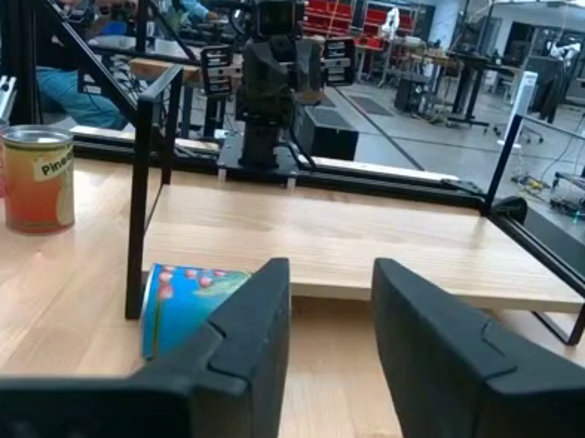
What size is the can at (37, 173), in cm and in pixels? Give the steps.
True size ≈ 10.8 cm
Endpoints: (36, 125), (39, 231)
Size in the image = √((39 - 36)² + (231 - 125)²) = 106 px
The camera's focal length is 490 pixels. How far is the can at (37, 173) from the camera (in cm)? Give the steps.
Depth = focal length · true size / size in the image = 490 · 10.8 / 106 = 49.9 cm
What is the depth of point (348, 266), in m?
0.437
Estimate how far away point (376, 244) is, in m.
0.492
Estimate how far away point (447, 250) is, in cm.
50.8
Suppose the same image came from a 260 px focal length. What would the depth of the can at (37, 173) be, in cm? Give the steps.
Depth = focal length · true size / size in the image = 260 · 10.8 / 106 = 26.5 cm
